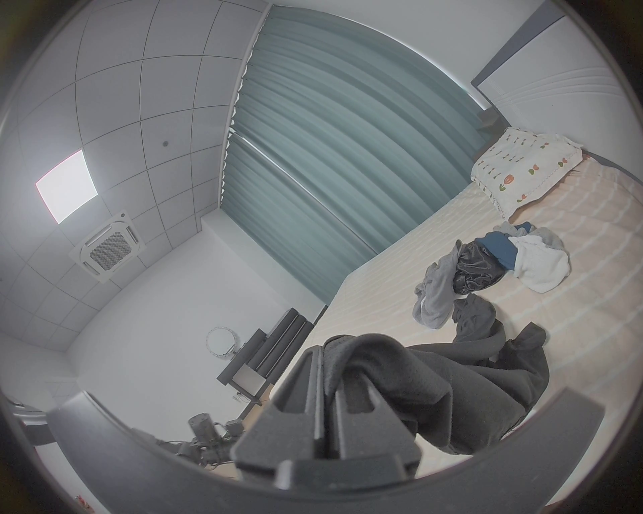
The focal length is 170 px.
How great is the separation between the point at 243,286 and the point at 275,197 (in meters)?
1.735

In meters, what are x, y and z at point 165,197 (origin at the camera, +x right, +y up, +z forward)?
(-2.134, 0.828, 1.810)

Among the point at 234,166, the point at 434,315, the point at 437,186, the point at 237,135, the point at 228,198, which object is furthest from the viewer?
the point at 228,198

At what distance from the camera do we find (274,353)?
95.24 inches

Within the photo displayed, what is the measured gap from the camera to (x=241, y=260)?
9.496 ft

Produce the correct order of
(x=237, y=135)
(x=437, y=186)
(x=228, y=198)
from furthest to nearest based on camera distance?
(x=228, y=198) → (x=237, y=135) → (x=437, y=186)

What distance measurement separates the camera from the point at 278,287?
9.785 feet

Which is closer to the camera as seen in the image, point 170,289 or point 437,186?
point 437,186

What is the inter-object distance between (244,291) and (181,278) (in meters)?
1.197

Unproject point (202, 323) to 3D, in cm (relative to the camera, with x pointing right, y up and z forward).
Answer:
(-196.3, -109.5, 243.1)

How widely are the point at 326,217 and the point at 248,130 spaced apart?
1.505 meters

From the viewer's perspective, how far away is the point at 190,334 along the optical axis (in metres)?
2.265

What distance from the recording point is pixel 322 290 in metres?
3.018

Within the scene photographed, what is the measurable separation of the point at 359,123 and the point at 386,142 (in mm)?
292

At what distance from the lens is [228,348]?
7.959 feet

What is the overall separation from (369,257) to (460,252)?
1.606m

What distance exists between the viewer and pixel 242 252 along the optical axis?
9.696ft

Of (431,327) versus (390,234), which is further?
(390,234)

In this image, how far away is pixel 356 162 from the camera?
1.487 m

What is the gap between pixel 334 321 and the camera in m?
1.266

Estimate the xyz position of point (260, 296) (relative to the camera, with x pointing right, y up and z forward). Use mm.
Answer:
(-1115, -724, 3034)

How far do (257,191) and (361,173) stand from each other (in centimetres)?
154.8
